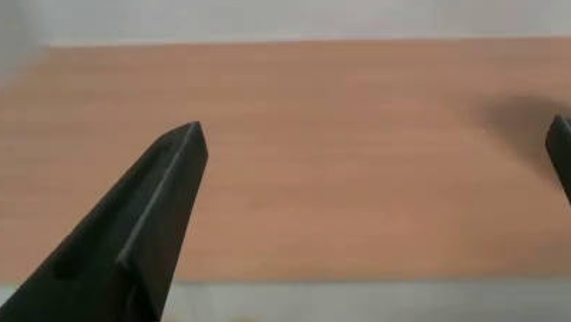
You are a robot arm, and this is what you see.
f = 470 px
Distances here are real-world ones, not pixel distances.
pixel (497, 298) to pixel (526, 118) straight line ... 281 mm
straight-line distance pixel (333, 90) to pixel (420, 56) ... 203 mm
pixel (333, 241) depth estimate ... 447 mm
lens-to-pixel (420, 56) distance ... 801 mm
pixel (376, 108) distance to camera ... 651 mm
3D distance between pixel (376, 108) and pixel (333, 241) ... 266 mm
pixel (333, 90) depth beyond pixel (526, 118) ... 111 mm
